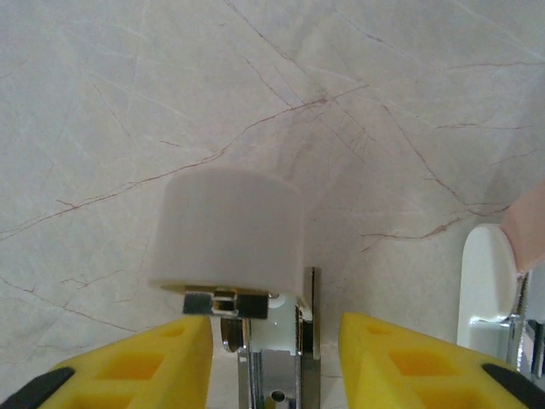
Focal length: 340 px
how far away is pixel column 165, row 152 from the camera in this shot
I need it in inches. 4.5
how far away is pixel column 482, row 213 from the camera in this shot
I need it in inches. 3.9
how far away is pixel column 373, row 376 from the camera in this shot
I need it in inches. 2.5
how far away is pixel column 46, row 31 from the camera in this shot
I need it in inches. 4.6
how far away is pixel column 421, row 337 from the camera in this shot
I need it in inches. 2.9
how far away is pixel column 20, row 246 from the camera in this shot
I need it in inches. 5.0
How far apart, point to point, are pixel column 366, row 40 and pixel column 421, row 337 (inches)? 3.3
